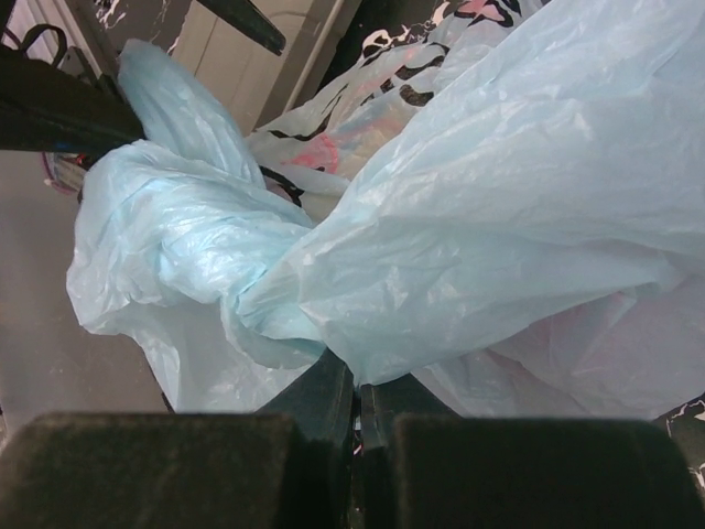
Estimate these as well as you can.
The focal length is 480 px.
How much distance separates the camera from the spot at (52, 88)?

The z-distance from the camera to the spot at (52, 88) is 0.142 metres.

Checking: how far is the spot at (137, 123) from my camera right now?

The spot at (137, 123) appears at a camera distance of 0.152 metres.

depth from camera for the spot at (574, 490)

Seen from the camera, the spot at (574, 490) lies at a depth of 0.030 metres.

Is the spot at (229, 49) or the spot at (404, 206) the nearer one?

Comparing the spot at (229, 49) with the spot at (404, 206), the nearer to the camera is the spot at (404, 206).

If I'm looking through this camera, how far away is the spot at (557, 272)?

From the viewpoint of this photo, the spot at (557, 272) is 0.093 metres away.

what depth is the spot at (416, 87) at

From the viewpoint of this photo, the spot at (416, 87) is 0.186 metres away.

